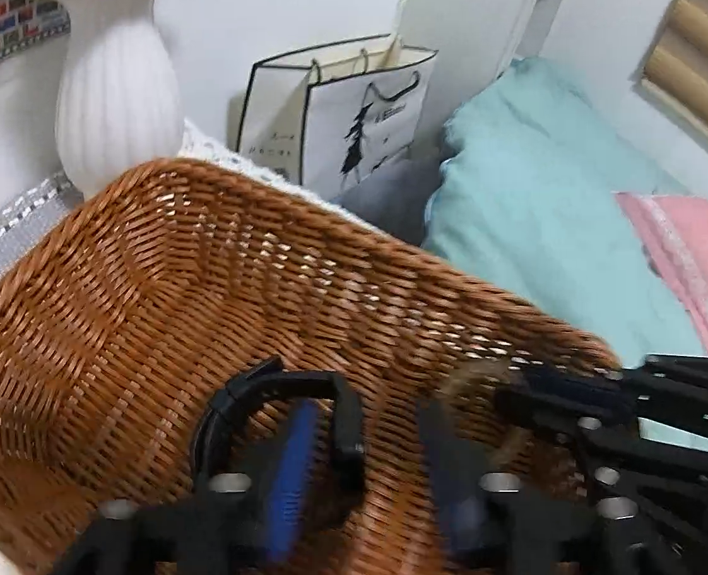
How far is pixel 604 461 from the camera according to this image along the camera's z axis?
10.4cm

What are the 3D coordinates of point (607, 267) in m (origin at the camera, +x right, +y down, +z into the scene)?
(0.270, -0.024, 0.351)

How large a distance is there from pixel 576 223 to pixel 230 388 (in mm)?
387

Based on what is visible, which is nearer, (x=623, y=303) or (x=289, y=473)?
(x=289, y=473)

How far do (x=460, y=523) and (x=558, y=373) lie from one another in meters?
0.117

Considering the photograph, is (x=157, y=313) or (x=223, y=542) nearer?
(x=223, y=542)

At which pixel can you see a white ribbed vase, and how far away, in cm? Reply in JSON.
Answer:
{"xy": [117, 88], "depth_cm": 17.1}

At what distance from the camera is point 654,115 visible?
869mm

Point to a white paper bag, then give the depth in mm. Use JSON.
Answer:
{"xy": [341, 107], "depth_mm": 408}

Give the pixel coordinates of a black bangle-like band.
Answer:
(284, 386)

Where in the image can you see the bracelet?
(474, 372)

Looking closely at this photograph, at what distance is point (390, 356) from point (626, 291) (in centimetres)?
31.9

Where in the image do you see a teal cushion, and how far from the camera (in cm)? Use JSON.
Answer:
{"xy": [542, 203], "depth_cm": 33.1}

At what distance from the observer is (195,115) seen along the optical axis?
1.196 ft

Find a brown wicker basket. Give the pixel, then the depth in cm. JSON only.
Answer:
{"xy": [125, 304], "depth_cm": 18.6}

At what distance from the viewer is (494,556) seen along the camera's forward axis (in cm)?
5.6

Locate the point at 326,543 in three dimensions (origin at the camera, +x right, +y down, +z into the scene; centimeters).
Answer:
(-1.2, 10.3, 13.3)

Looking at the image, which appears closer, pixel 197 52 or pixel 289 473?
pixel 289 473

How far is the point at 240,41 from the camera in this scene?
34.9cm

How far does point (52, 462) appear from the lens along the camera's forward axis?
0.126 m

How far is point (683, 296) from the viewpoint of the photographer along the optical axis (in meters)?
0.419

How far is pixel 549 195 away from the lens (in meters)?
0.369

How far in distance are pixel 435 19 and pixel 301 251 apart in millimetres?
622
